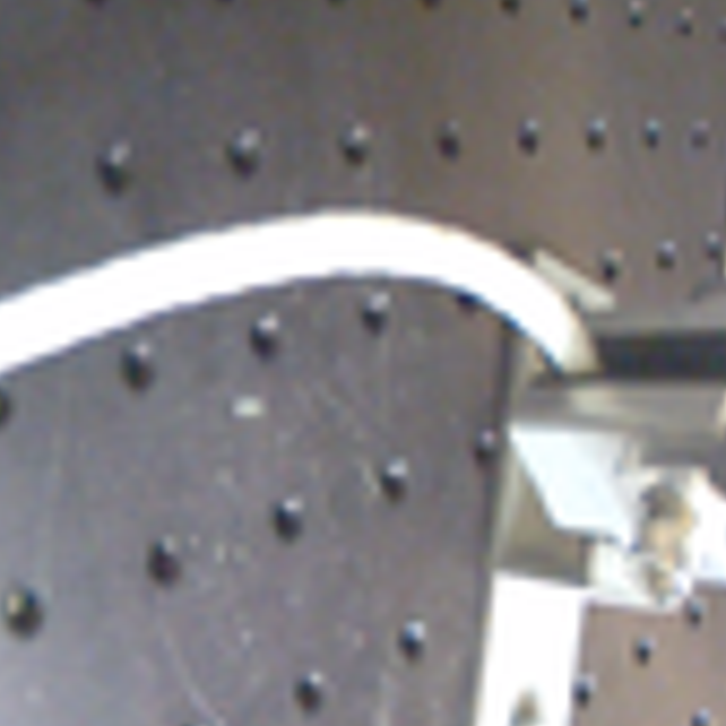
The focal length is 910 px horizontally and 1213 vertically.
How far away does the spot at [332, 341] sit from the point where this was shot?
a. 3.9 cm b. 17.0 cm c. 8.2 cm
b

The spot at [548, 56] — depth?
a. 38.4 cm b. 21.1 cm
b

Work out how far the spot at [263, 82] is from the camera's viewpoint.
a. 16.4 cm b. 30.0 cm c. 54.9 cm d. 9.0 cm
a

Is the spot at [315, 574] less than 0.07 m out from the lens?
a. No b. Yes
a

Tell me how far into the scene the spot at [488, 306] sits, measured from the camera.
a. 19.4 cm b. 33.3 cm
a

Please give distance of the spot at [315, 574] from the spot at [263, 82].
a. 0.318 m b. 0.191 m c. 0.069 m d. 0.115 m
c

